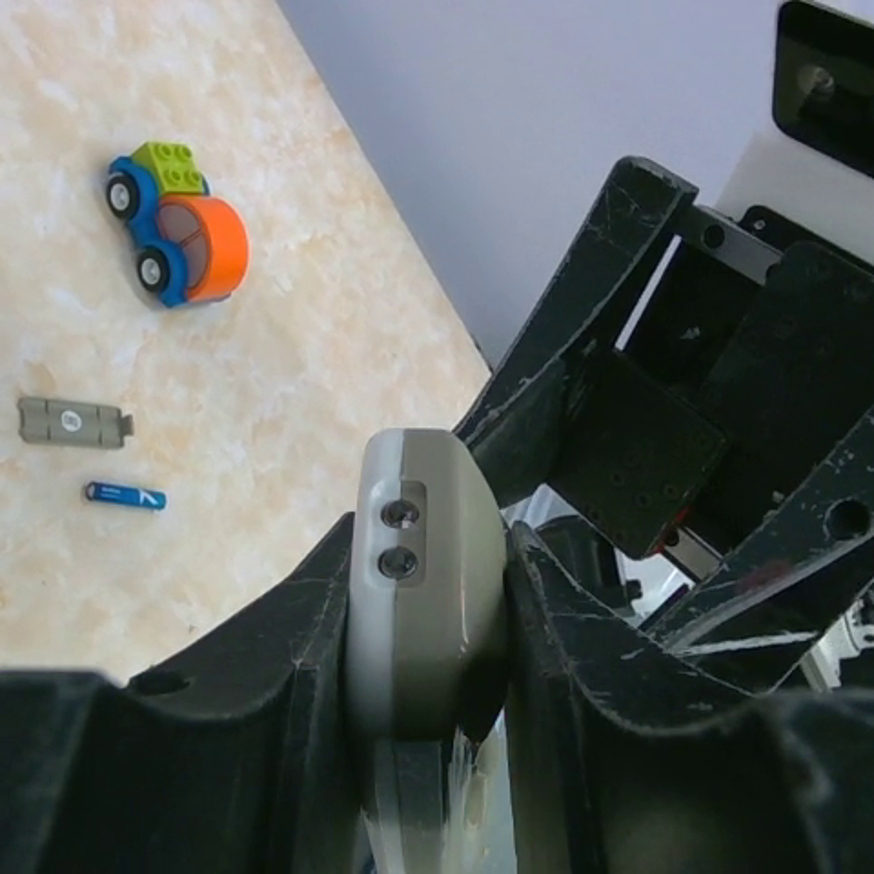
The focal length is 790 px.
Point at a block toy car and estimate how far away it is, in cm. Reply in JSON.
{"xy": [186, 232], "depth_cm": 46.8}
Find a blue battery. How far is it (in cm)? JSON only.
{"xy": [128, 496], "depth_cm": 42.4}
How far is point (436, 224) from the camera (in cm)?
82.2
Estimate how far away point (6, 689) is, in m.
0.03
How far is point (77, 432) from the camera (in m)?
0.42
